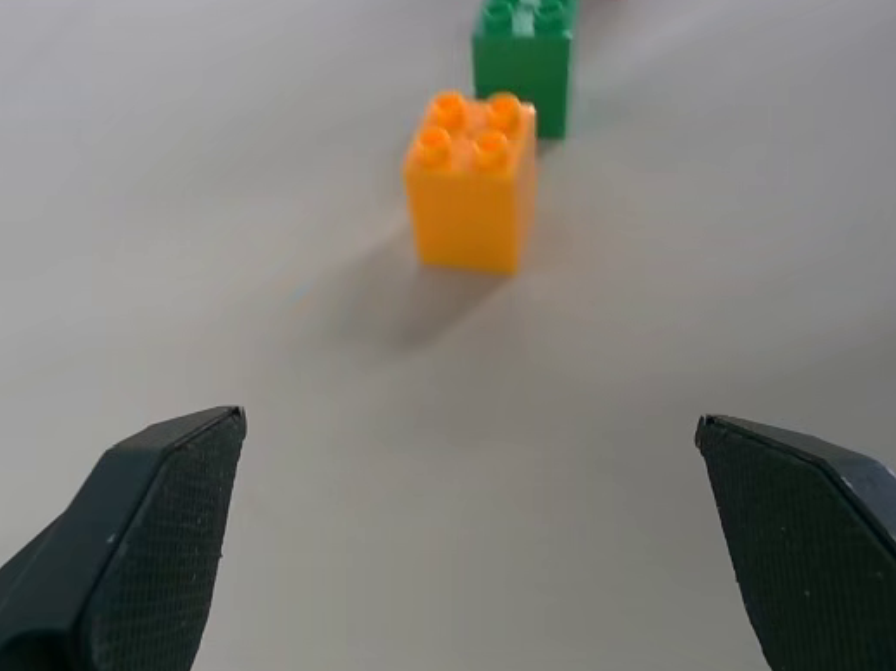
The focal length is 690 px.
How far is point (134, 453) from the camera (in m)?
0.074
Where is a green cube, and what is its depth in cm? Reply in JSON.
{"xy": [524, 21], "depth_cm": 23.6}
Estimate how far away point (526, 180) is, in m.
0.211
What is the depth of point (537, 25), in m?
0.229
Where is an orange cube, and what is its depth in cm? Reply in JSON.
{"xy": [471, 154], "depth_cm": 19.9}
